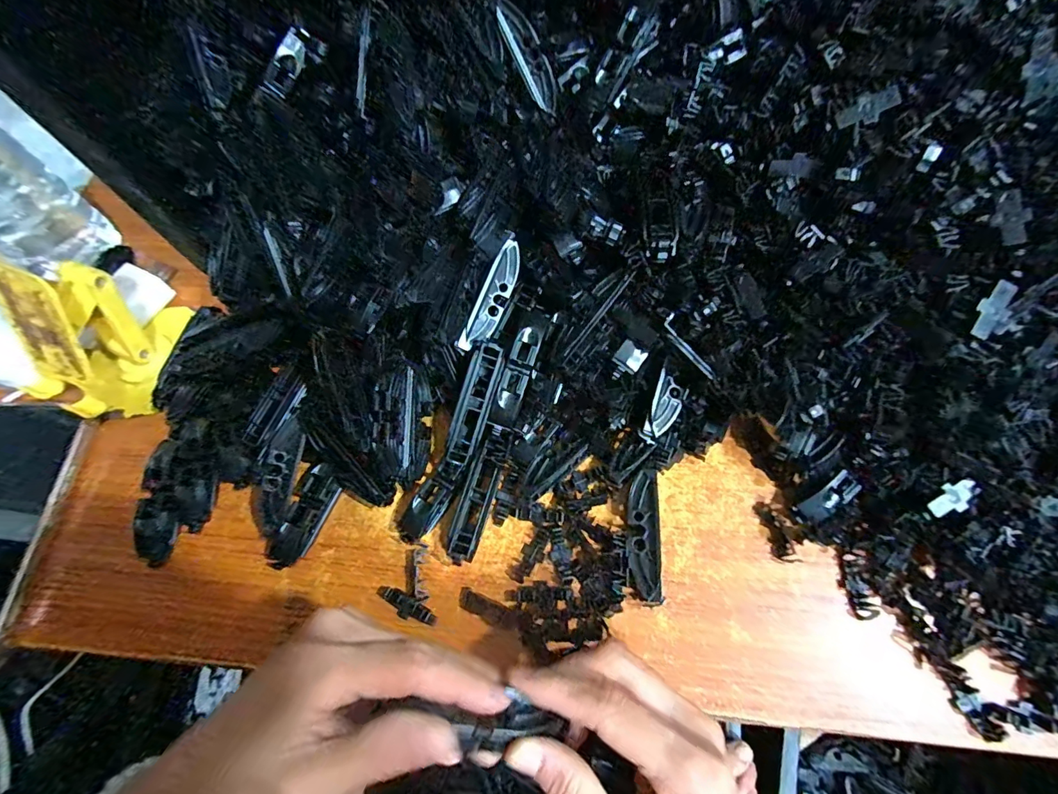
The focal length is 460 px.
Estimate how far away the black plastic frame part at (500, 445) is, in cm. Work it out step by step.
Endpoints: (535, 327), (455, 563)
Physical size ≈ 15.3 cm
Apparent size = √((535 − 455)² + (563 − 327)²) = 249 px
Distance = focal length × physical size / apparent size = 460 × 15.3 / 249 = 28.3 cm
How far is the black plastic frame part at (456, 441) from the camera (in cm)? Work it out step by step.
Endpoints: (499, 346), (411, 542)
Physical size ≈ 13.3 cm
Apparent size = √((499 − 411)² + (542 − 346)²) = 215 px
Distance = focal length × physical size / apparent size = 460 × 13.3 / 215 = 28.5 cm
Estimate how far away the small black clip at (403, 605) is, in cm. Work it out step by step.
Endpoints: (376, 593), (436, 619)
Physical size ≈ 3.8 cm
Apparent size = √((436 − 376)² + (619 − 593)²) = 65 px
Distance = focal length × physical size / apparent size = 460 × 3.8 / 65 = 26.9 cm
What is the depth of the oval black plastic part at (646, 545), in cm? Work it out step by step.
Endpoints: (643, 468), (648, 603)
Physical size ≈ 8.0 cm
Apparent size = √((648 − 643)² + (603 − 468)²) = 135 px
Distance = focal length × physical size / apparent size = 460 × 8.0 / 135 = 27.3 cm
